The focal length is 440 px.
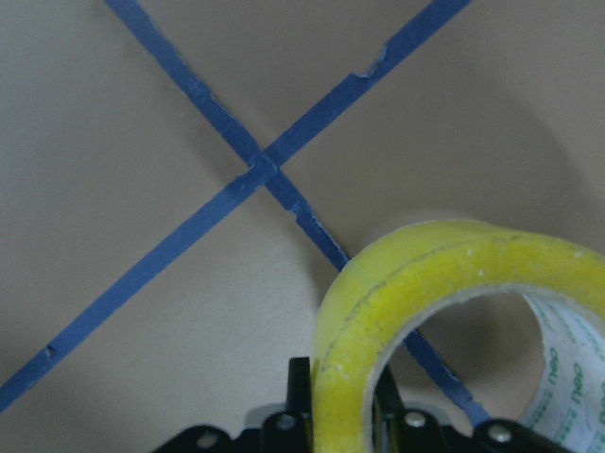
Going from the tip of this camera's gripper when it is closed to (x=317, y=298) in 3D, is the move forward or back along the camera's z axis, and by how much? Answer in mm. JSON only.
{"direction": "forward", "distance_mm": 43}

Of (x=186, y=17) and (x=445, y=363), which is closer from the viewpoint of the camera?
(x=186, y=17)

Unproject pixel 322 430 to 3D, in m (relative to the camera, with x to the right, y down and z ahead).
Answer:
(0.005, 0.060, 0.129)

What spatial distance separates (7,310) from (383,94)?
20.1 cm

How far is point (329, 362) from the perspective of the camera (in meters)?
0.13

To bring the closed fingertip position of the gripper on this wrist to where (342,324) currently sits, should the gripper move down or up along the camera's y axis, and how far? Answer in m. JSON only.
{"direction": "up", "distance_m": 0.029}

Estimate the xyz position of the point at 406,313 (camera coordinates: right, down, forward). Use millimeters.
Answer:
(29, 25, 126)

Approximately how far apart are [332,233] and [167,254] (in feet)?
0.25

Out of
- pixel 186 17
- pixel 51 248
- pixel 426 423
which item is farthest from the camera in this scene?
pixel 51 248

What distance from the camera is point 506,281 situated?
0.412ft

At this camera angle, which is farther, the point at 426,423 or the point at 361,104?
the point at 361,104

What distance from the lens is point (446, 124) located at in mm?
185

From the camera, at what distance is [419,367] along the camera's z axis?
0.21 metres

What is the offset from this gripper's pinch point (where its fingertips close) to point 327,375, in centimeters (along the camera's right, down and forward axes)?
(-0.5, -1.4, -3.2)

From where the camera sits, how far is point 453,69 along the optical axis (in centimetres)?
18.0

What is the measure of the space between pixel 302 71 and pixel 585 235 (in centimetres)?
14.3

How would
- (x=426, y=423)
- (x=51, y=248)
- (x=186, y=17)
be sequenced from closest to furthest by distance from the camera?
(x=426, y=423), (x=186, y=17), (x=51, y=248)

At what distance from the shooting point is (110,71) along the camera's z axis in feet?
0.60

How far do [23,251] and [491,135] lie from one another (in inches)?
8.48

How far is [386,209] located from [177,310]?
107mm

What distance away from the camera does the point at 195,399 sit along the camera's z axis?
217 mm

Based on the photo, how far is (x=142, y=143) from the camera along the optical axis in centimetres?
19.0

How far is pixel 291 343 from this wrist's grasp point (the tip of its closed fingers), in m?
0.05

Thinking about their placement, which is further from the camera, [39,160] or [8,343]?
[8,343]

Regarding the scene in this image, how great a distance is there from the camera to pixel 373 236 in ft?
0.64

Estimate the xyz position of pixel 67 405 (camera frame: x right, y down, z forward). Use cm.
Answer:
(-11.9, 9.0, 22.0)

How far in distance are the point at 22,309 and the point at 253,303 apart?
0.11 meters
